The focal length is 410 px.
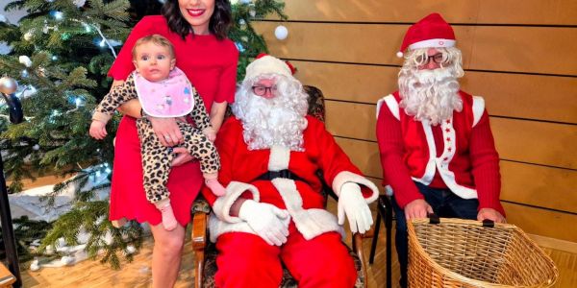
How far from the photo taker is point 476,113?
2109 millimetres

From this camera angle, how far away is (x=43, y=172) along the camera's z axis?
249 cm

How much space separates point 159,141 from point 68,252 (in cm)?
150

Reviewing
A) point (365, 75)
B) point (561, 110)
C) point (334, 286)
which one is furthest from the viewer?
point (365, 75)

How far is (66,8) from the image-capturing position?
6.72ft

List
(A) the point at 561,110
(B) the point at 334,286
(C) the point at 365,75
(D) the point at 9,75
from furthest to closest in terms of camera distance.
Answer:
(C) the point at 365,75
(A) the point at 561,110
(D) the point at 9,75
(B) the point at 334,286

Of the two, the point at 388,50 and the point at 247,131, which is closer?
the point at 247,131

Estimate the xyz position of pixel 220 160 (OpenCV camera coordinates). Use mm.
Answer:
(-332, 82, 1998)

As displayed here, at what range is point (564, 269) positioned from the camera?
258 centimetres

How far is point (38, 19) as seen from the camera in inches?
80.1

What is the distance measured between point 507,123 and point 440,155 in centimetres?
91

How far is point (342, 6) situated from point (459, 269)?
2.05 meters

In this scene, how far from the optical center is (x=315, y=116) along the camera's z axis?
2.34 m

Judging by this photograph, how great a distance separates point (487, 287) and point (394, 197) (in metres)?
0.80

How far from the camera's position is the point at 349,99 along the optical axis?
3209mm

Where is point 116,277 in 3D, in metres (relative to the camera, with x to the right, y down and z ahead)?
(-1.04, 0.81, 2.46)

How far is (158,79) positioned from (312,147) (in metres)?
0.85

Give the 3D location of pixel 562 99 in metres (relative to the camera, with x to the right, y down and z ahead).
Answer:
(1.70, -0.28, 2.54)

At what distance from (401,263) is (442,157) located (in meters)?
0.58

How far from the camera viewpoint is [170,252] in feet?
5.89

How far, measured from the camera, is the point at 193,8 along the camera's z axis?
1.76m

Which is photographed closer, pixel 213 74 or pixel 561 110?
pixel 213 74

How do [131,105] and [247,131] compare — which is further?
[247,131]
